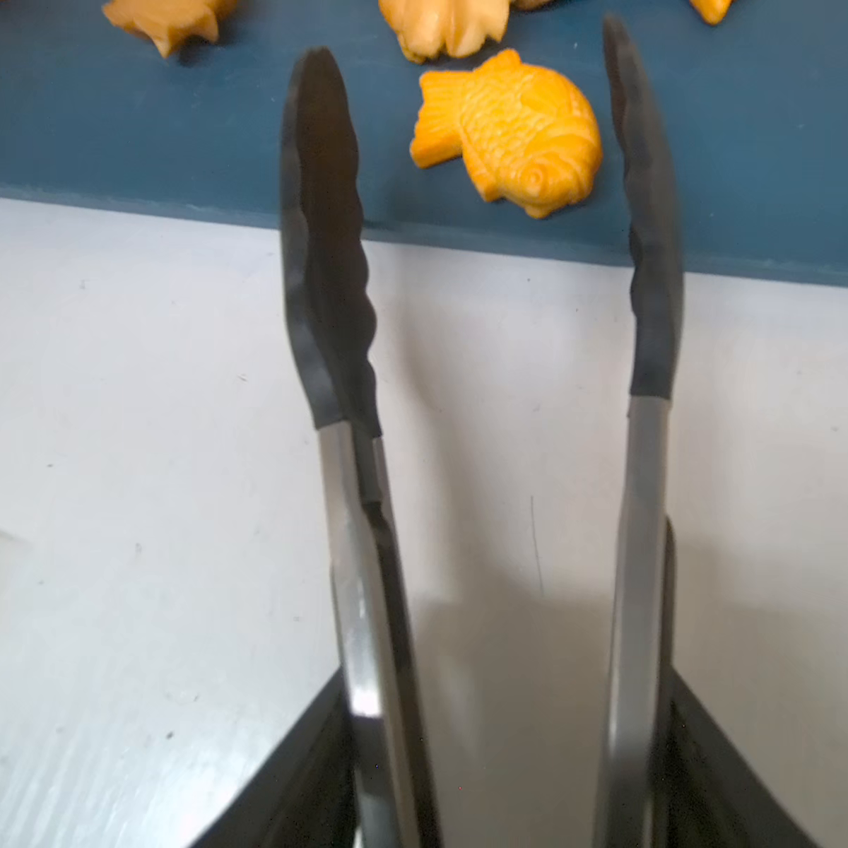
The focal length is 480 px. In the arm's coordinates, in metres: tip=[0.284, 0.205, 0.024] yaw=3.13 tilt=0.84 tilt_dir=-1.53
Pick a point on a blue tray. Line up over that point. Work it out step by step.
Blue tray: at (832, 107)
Where the gripper would land: (501, 678)
Offset right in the image ≈ 0.106 m
Offset up in the image ≈ 0.155 m
Image right, in the arm's axes = (cos(yaw), sin(yaw)) = (cos(3.13), sin(3.13)) = (-1.000, 0.012)
Image up, in the arm's axes = (-sin(yaw), cos(yaw)) = (-0.012, -1.000)
Move = offset right · image right + offset up · image up = 0.106 · (-1.000, 0.012) + 0.155 · (-0.012, -1.000) = (-0.108, -0.154) m
Target = tip + move = (0.284, 0.205) + (-0.108, -0.154) = (0.176, 0.051) m
Distance to move = √((-0.108)² + (-0.154)²) = 0.188 m
Already lined up (within 0.02 m)? 0.188 ≥ 0.02, so no
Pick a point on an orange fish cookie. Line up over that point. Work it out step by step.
Orange fish cookie: at (507, 116)
Where the gripper would land: (501, 678)
Offset right in the image ≈ 0.002 m
Offset up in the image ≈ 0.132 m
Image right, in the arm's axes = (cos(yaw), sin(yaw)) = (cos(3.13), sin(3.13)) = (-1.000, 0.012)
Image up, in the arm's axes = (-sin(yaw), cos(yaw)) = (-0.012, -1.000)
Move = offset right · image right + offset up · image up = 0.002 · (-1.000, 0.012) + 0.132 · (-0.012, -1.000) = (-0.004, -0.132) m
Target = tip + move = (0.284, 0.205) + (-0.004, -0.132) = (0.280, 0.073) m
Distance to move = √((-0.004)² + (-0.132)²) = 0.132 m
Already lined up (within 0.02 m)? 0.132 ≥ 0.02, so no
